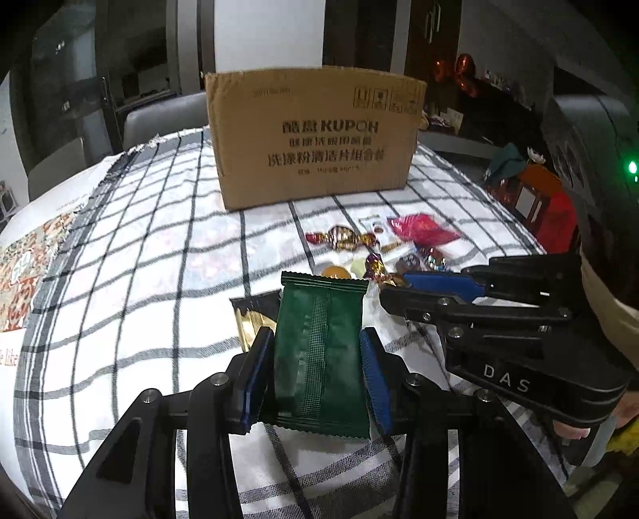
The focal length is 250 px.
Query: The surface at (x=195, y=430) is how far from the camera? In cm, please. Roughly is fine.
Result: 5 centimetres or so.
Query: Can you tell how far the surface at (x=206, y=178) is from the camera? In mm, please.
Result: It's 321 millimetres away.
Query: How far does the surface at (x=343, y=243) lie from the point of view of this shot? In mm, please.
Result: Maybe 217 millimetres.
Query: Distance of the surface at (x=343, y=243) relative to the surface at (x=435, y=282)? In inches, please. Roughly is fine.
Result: It's about 4 inches.
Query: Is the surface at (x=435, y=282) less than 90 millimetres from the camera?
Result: no
